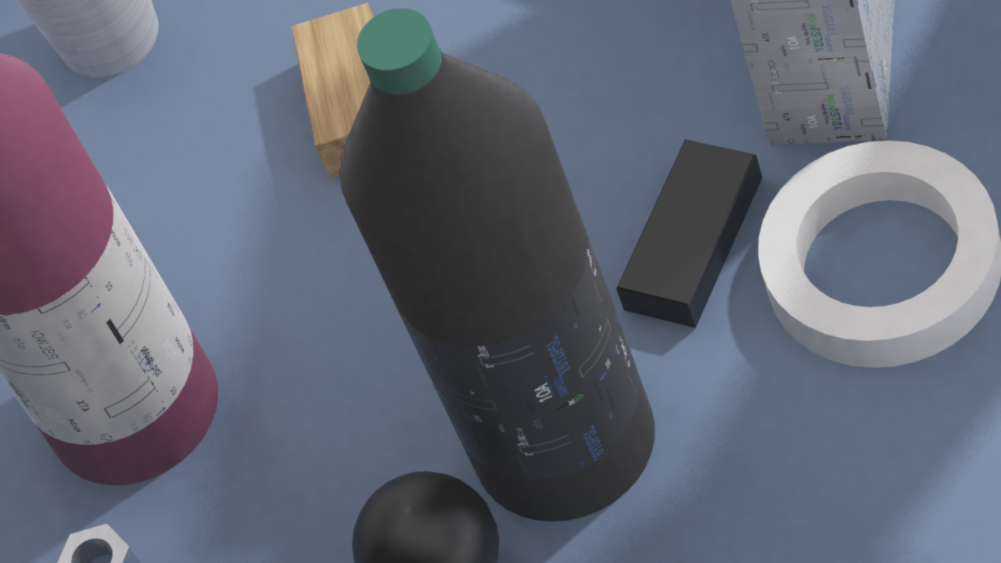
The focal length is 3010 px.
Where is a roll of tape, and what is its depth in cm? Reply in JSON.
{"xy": [903, 320], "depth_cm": 138.0}
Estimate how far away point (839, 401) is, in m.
1.392
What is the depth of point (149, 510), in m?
1.447
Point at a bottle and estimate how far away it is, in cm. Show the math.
Pixel: (493, 275)
Edges: (391, 298), (584, 226)
Apparent span = sqrt((584 - 391)^2 + (298 - 226)^2) = 206 px
Real span: about 8.7 cm
Depth = focal length * real span / apparent span = 3010 * 8.7 / 206 = 127.1 cm
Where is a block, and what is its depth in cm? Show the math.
Pixel: (690, 233)
Edges: (652, 316), (726, 148)
Apparent span = sqrt((726 - 652)^2 + (316 - 148)^2) = 184 px
Real span: about 9.3 cm
Depth = focal length * real span / apparent span = 3010 * 9.3 / 184 = 152.1 cm
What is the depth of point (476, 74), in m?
1.200
